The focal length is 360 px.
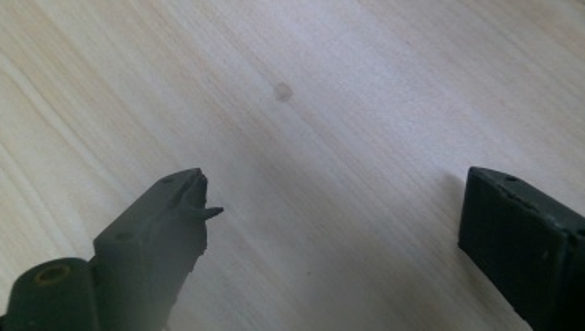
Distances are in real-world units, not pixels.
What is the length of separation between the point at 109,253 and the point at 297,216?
0.061 metres

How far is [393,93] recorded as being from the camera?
0.368ft

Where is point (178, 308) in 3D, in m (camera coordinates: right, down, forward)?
(-0.038, 0.048, 0.119)

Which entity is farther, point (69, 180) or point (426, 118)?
point (69, 180)

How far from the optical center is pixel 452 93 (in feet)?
0.358

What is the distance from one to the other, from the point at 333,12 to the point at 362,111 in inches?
1.38

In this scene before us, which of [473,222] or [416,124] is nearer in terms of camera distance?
[473,222]

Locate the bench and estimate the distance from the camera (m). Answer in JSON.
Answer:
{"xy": [282, 92], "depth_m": 0.119}

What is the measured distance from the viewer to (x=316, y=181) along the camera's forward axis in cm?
11.4

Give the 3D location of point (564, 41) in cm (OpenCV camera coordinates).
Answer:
(8.3, -3.8, 10.4)

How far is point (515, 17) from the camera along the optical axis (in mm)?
107

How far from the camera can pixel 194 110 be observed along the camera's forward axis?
0.406 ft

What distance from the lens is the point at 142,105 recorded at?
0.127 metres

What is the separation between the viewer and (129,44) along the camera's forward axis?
0.130 m

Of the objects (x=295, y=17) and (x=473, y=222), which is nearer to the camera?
(x=473, y=222)

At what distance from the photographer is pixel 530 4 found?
0.107 meters

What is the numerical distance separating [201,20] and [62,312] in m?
0.102

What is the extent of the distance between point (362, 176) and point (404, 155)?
1.5cm
